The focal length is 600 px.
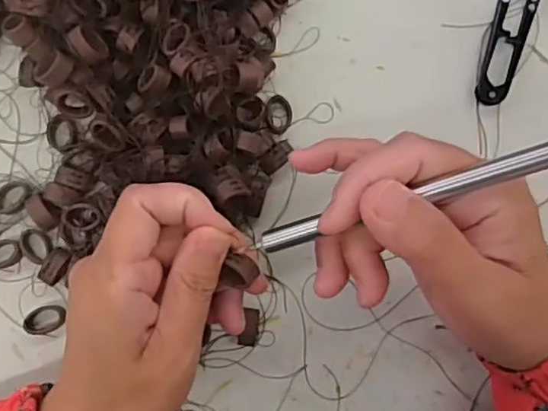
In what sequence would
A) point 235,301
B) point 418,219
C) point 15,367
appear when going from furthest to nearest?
point 15,367
point 235,301
point 418,219

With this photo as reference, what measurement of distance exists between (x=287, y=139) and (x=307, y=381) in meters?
0.136

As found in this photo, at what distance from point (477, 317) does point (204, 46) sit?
0.591 ft

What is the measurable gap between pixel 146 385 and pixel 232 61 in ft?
0.527

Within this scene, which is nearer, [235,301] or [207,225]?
[207,225]

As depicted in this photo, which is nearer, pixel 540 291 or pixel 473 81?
pixel 540 291

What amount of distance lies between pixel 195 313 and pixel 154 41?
0.478ft

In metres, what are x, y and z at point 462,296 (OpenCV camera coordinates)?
(0.068, 0.033, 0.217)

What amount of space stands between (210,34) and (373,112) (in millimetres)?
109

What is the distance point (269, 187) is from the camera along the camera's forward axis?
34.1cm

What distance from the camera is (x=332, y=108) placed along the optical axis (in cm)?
34.9

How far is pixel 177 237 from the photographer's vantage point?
0.259 m

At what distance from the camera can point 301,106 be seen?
0.348 m

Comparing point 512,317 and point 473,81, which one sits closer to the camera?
point 512,317

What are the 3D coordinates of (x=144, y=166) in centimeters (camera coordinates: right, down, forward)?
(-6.6, -2.0, 30.1)

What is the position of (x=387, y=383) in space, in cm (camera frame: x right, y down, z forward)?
(6.3, 10.0, 33.6)

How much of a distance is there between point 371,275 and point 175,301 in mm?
82

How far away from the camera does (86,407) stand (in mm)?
244

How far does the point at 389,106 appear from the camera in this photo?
352mm

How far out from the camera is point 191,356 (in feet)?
0.824

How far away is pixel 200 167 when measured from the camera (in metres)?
0.311

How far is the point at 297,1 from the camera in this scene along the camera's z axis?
35.2cm

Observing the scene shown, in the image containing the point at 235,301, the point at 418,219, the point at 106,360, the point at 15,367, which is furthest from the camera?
the point at 15,367
